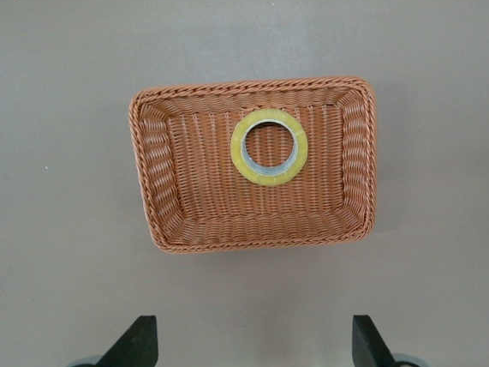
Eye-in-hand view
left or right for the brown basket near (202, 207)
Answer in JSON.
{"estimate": "left"}
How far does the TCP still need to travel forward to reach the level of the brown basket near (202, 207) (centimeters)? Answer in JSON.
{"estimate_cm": 39.1}
